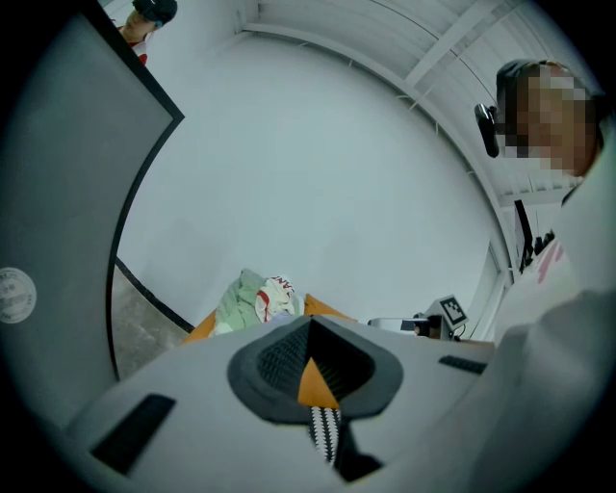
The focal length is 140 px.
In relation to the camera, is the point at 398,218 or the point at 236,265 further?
the point at 398,218

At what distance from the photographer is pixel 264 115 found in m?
0.705

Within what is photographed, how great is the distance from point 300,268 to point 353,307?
0.435 m

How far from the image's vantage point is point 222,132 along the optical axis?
66.8cm

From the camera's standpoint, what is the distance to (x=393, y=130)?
2.906 feet

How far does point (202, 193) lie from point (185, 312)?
731 millimetres

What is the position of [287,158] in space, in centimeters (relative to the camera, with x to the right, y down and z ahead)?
(-12.4, -50.9, 76.3)

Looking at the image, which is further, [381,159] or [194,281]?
[381,159]

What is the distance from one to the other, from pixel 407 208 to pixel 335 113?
2.797 ft

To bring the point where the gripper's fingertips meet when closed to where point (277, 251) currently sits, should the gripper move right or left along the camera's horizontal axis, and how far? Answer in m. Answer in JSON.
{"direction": "left", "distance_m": 0.180}

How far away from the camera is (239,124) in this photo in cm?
68.3

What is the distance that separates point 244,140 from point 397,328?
3.437ft

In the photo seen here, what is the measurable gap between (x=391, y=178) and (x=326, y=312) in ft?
3.209

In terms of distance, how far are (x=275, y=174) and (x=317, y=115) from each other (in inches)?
20.69

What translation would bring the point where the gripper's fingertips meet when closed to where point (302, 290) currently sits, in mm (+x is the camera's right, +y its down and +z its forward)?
(-43, 204, 710)

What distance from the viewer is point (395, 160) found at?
35.40 inches

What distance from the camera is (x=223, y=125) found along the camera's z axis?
66.3 cm

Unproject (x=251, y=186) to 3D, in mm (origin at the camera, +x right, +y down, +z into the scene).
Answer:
(-315, -330, 739)

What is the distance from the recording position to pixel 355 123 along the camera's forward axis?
32.46 inches

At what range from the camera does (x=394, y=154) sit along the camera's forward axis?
0.896 meters

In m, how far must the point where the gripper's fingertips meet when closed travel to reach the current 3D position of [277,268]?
0.716

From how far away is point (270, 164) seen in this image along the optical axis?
0.748 meters

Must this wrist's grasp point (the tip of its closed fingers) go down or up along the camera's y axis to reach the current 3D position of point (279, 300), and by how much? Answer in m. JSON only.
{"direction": "down", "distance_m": 0.151}

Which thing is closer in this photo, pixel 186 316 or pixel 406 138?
pixel 186 316

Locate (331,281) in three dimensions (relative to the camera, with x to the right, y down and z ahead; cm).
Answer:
(13.6, 21.3, 84.5)
